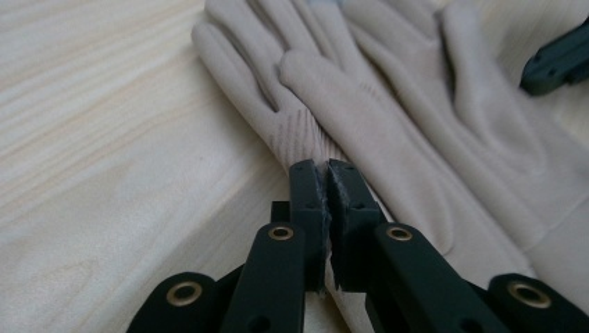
[request] depth from camera for the spot at (438, 142)
[cm]
[reply] 15.6 centimeters
[request] depth from camera for the spot at (191, 54)
[cm]
[reply] 15.0 centimeters
[request] depth from camera for the spot at (64, 188)
[cm]
[reply] 11.1 centimeters
